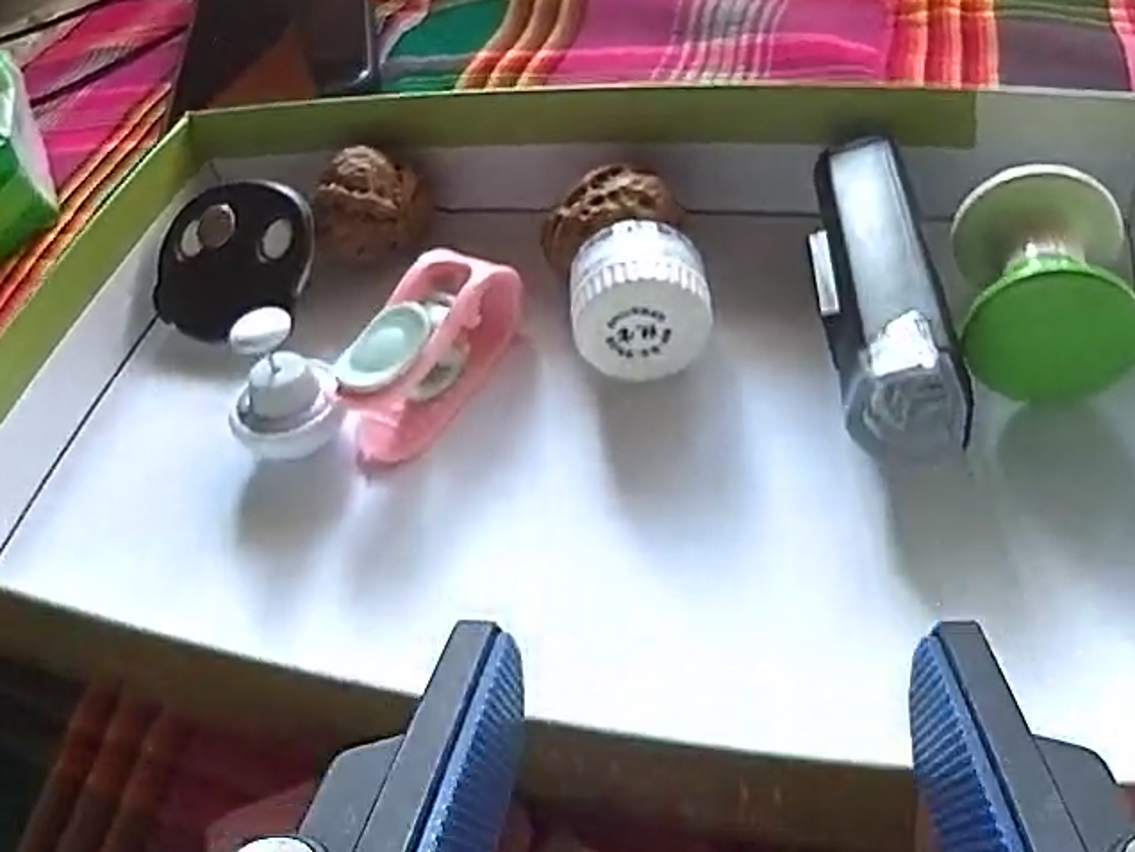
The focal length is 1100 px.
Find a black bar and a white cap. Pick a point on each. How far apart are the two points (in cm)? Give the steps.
Black bar: at (886, 295), depth ~ 19.0 cm
White cap: at (639, 304), depth ~ 20.5 cm
Offset in the image plane ~ 4.4 cm
Depth offset = 20.5 - 19.0 = 1.5 cm
Total distance = sqrt(offset in the image plane**2 + depth offset**2) = sqrt(4.4**2 + 1.5**2) = 4.6 cm
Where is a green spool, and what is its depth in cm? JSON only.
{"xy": [1046, 295], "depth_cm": 18.1}
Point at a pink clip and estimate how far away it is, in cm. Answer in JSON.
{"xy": [430, 358], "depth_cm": 20.9}
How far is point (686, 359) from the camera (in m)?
0.215
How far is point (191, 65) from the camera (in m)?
0.352
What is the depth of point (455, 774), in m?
0.093
